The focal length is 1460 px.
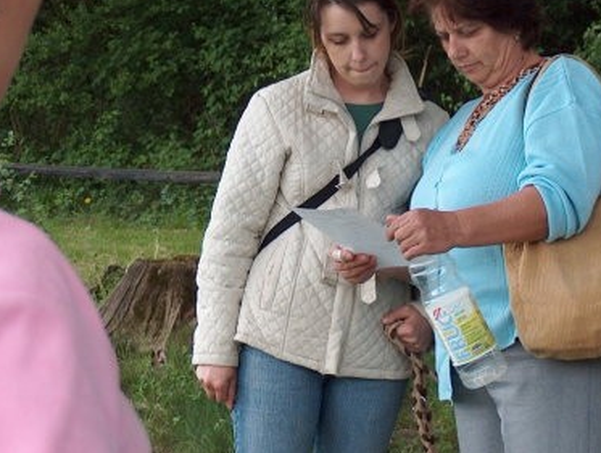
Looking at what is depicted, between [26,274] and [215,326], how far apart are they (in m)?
3.01

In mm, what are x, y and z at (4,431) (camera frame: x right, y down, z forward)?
(-212, 146, 1039)

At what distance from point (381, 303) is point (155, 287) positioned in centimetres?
432

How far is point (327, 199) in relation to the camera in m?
4.01

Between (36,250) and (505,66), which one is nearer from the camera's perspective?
(36,250)

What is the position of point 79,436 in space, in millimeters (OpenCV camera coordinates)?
(-162, 154, 1071)

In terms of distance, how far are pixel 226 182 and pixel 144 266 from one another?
4.29 m

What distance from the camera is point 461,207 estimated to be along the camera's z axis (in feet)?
11.9

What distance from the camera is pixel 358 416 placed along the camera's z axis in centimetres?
409

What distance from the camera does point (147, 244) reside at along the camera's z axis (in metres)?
13.2

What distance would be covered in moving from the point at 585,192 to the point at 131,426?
2.45 metres

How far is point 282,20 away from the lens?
16.1 metres

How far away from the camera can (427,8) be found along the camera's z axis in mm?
3889

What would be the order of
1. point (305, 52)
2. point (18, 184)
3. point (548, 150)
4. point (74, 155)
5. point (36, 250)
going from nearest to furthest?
point (36, 250)
point (548, 150)
point (18, 184)
point (305, 52)
point (74, 155)

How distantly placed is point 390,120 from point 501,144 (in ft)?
1.77

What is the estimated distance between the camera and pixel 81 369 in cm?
108

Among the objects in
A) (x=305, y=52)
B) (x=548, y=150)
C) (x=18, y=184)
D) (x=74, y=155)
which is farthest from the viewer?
(x=74, y=155)

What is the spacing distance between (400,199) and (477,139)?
45 cm

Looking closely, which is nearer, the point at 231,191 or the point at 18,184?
the point at 231,191

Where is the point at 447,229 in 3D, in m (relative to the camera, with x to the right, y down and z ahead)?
(0.34, 0.01, 3.43)

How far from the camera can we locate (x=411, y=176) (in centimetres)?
409

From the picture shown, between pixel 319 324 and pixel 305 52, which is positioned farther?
pixel 305 52

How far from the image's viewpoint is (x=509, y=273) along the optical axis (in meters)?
3.56
